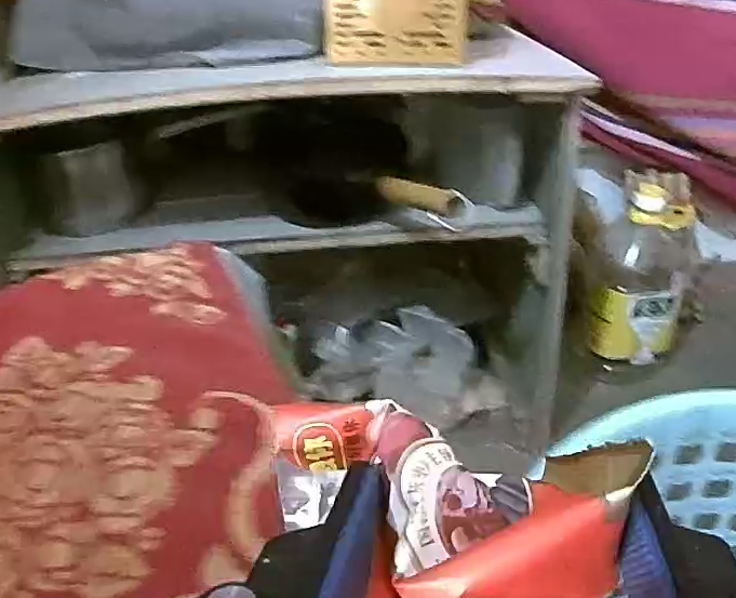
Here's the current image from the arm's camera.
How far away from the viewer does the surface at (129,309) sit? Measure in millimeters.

396 millimeters

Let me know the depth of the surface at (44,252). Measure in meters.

0.800 meters

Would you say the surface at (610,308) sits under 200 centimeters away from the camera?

yes

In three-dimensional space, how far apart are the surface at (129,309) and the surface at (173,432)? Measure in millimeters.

122 millimeters

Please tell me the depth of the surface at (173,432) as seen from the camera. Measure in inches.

11.9 inches

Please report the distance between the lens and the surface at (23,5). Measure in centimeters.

79.2 centimeters

